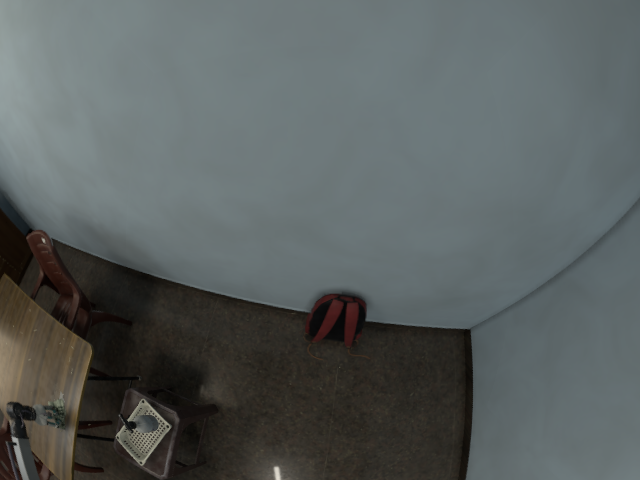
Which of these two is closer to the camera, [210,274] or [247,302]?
[210,274]

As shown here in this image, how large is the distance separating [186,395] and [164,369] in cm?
23.6

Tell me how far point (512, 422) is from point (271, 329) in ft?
5.398

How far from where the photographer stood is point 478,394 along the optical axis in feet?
3.957

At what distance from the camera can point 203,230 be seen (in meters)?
0.960

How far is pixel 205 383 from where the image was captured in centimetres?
127.1

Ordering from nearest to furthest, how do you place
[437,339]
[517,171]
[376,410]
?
1. [517,171]
2. [376,410]
3. [437,339]

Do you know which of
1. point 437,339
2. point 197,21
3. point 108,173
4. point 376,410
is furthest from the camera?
point 437,339

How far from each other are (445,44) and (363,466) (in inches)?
75.37

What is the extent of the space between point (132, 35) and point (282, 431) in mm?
1863

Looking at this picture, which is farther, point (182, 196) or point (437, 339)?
point (437, 339)

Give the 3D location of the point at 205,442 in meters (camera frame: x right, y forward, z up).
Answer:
(-0.705, 1.041, -1.247)

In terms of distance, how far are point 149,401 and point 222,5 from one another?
4.663ft

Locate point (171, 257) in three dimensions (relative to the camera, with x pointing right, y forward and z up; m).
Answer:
(-0.855, 1.243, -0.101)

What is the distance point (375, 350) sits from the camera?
152.0 cm

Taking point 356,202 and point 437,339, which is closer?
point 356,202

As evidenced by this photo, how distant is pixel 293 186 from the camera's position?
70.1cm

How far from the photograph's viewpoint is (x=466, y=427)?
1159 mm

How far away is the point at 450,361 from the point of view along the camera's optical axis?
148.5cm

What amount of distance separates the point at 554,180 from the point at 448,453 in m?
1.756

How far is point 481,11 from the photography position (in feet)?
0.791

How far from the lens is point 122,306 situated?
1449 millimetres

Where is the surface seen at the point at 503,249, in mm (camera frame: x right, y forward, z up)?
(717, 779, -37)
